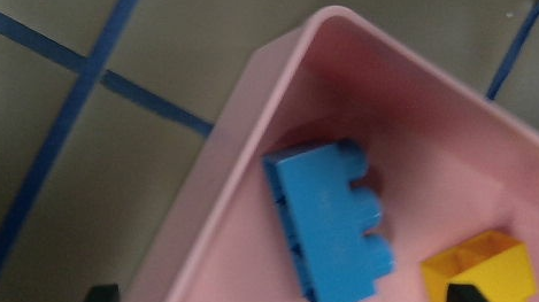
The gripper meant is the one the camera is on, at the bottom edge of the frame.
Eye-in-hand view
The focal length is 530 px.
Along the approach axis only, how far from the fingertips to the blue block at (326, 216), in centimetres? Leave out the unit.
14.4
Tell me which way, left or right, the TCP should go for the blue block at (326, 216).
right
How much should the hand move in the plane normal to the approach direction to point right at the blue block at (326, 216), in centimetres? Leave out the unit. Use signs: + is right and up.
[3.4, -2.5]
